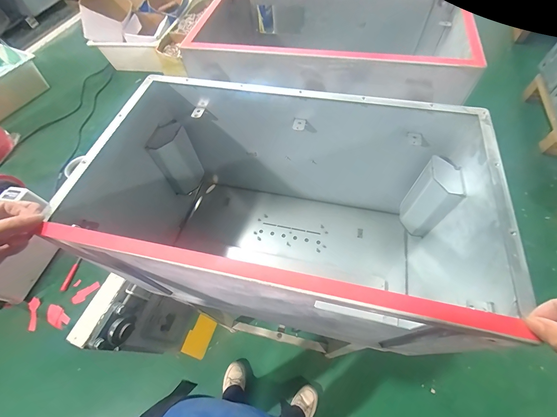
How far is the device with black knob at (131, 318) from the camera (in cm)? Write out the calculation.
Edge pixels: (86, 307), (182, 347)
Real size ~ 27.9 cm
Size in the image = sqrt((182 - 86)**2 + (347 - 307)**2) = 104 px
Focal length ~ 260 px
Depth = focal length * real size / size in the image = 260 * 27.9 / 104 = 69.8 cm
